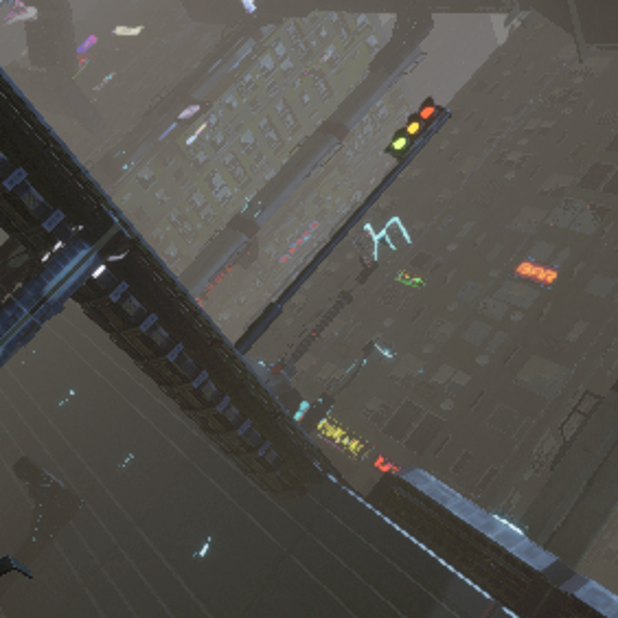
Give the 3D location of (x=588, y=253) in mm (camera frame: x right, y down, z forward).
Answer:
(14417, -3183, 39508)

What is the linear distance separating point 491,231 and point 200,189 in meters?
39.8

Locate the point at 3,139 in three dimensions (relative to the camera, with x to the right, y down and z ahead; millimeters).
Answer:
(-6535, -3627, 13915)

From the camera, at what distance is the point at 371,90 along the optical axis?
4668cm

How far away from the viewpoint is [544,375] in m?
37.3

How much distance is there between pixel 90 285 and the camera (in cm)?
1684

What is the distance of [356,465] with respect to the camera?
126 feet

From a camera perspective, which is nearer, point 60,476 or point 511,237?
point 60,476

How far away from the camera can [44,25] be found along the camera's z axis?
59738mm

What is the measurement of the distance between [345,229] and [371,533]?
31.5 ft

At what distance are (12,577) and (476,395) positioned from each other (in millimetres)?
22862

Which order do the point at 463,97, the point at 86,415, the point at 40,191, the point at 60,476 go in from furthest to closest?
the point at 463,97
the point at 86,415
the point at 60,476
the point at 40,191

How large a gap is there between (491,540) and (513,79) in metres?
37.4

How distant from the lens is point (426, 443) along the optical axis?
36.0 metres

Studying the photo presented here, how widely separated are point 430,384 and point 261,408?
58.3ft

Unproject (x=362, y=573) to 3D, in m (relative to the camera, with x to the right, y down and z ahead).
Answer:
(1.43, 7.93, 22.63)

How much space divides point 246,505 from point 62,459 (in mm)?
10413

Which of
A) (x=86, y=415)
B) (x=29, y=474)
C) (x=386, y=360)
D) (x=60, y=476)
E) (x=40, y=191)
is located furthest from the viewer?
(x=386, y=360)

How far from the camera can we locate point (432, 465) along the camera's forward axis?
119 ft

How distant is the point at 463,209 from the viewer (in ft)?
146

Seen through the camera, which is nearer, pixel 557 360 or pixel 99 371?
pixel 99 371

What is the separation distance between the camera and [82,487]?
29379 millimetres

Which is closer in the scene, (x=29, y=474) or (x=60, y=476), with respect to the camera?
(x=29, y=474)
